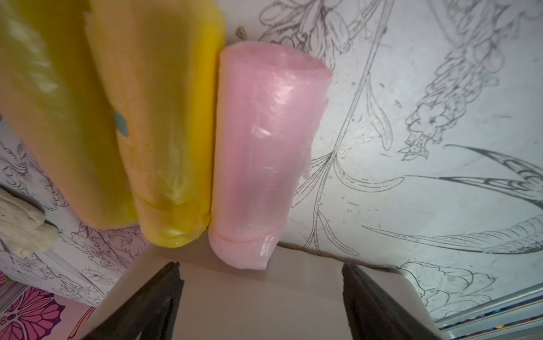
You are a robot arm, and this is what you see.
Operator: What direction should the gripper shift laterally to get farther from the yellow roll at (157, 41)?
a) left b) right
Robot: b) right
Operator: In the photo, is the yellow roll at (157, 41) right or left of the pink roll at (274, 82)?
a) left b) right
Robot: a) left
Operator: Which vertical direction in the frame moves the gripper away from the pink roll at (274, 82)?
a) down b) up
Robot: a) down
Operator: Advancing 3 centimeters: do the gripper fingertips pass the yellow roll at (157, 41)?
a) Yes b) No
Robot: a) Yes
